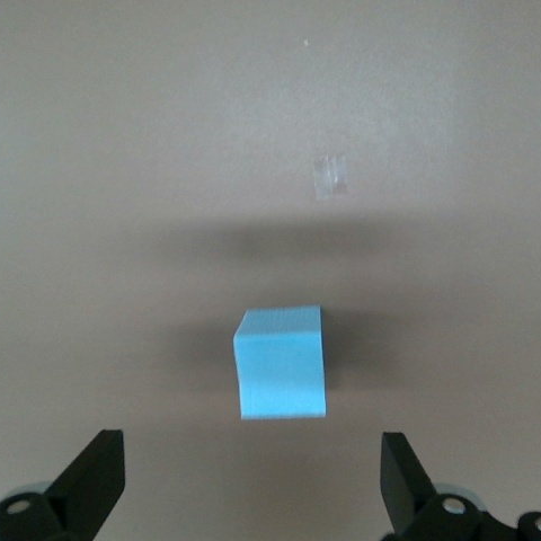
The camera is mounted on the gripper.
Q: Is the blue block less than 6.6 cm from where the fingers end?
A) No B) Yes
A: A) No
